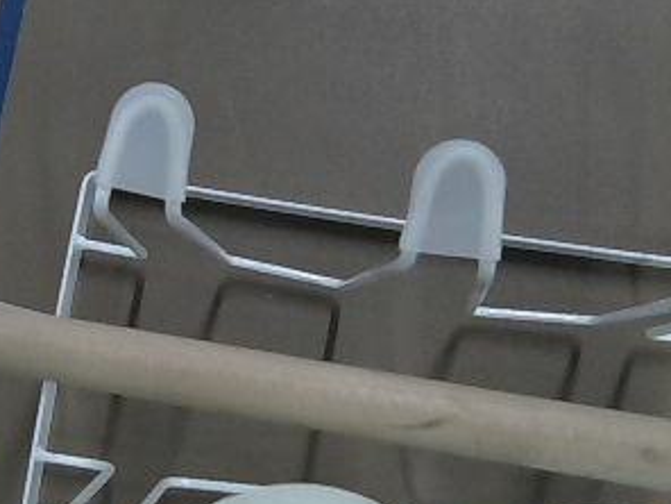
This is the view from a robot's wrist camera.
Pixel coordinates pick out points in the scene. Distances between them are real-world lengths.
(1) Measure how far pixel (640, 355) and pixel (527, 355) are from each other.
Solution: 0.039m
(2) How far into the scene is pixel (635, 359), counting from the camera?
Solution: 0.378m
(3) Let me know the depth of pixel (66, 225).
Solution: 0.383m
(4) Pixel (461, 343) to pixel (350, 350), how far?
Solution: 0.039m
(5) Find the distance between pixel (112, 498) and the camera.
Solution: 0.369m
(6) Can you measure pixel (635, 359) to pixel (112, 498)?
Solution: 0.192m
(7) From this vantage point, how far off is pixel (461, 343)?
Solution: 0.378m
(8) Please report the distance between the lens and pixel (350, 350).
Solution: 0.378m
